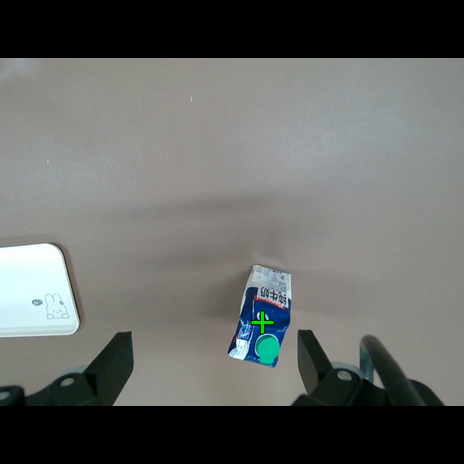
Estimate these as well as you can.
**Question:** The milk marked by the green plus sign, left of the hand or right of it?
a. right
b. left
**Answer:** a

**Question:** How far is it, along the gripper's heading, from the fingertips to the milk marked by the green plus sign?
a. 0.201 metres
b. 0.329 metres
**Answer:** a

